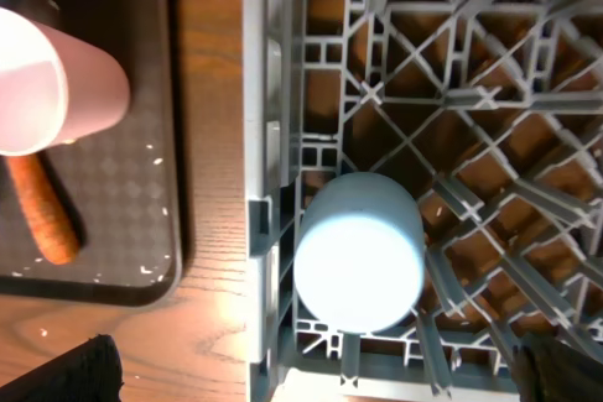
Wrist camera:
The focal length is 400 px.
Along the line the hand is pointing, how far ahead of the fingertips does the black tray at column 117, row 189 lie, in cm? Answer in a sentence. The gripper's remaining advance to be level with the black tray at column 117, row 189 is 22.4 centimeters.
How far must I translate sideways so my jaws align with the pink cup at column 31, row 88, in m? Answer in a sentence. The sideways correction needed to align the end effector with the pink cup at column 31, row 88 is 0.181 meters left.
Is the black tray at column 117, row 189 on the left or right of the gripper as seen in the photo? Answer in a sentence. In the photo, the black tray at column 117, row 189 is found to the left of the gripper.
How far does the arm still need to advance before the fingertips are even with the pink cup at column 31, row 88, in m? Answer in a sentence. Only counting the approach direction, the pink cup at column 31, row 88 is forward of the fingertip plane by 0.197 meters.
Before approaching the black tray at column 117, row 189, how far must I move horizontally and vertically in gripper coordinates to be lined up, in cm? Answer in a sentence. Aligning the claw with the black tray at column 117, row 189 in the gripper's own frame takes 15.3 centimeters left and 3.8 centimeters down.
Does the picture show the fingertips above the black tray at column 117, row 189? No.
